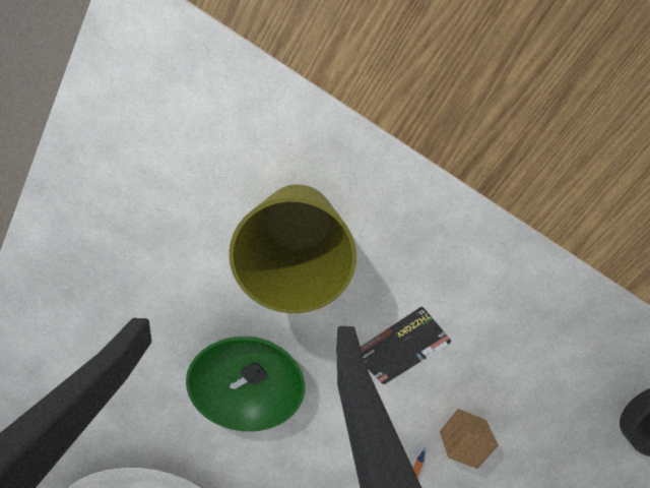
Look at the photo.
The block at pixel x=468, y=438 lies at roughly 16.9 inches from the camera.
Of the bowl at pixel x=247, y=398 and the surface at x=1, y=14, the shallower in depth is the bowl at pixel x=247, y=398.
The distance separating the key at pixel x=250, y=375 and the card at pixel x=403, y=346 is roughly 6.2 inches.
